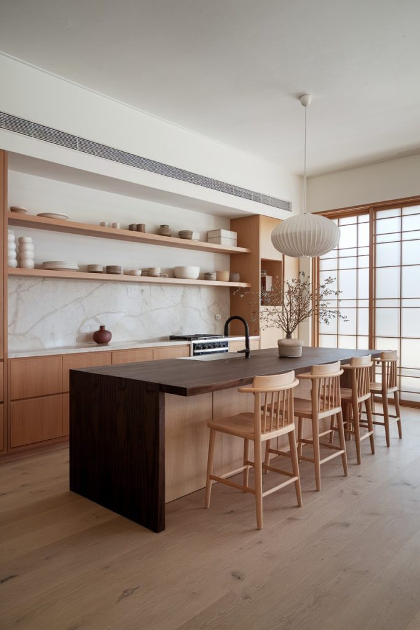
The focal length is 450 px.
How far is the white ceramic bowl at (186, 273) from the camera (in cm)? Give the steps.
Endpoints: (173, 272), (199, 273)
True size ≈ 31.6 cm
Size in the image = √((199 - 173)² + (273 - 272)²) = 26 px
Depth = focal length · true size / size in the image = 450 · 31.6 / 26 = 546.9 cm
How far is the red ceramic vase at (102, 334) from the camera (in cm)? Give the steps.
Endpoints: (92, 335), (112, 335)
True size ≈ 19.3 cm
Size in the image = 112 - 92 = 20 px
Depth = focal length · true size / size in the image = 450 · 19.3 / 20 = 434.2 cm
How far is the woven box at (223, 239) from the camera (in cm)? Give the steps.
Endpoints: (206, 235), (237, 239)
True size ≈ 39.6 cm
Size in the image = √((237 - 206)² + (239 - 235)²) = 31 px
Depth = focal length · true size / size in the image = 450 · 39.6 / 31 = 574.8 cm
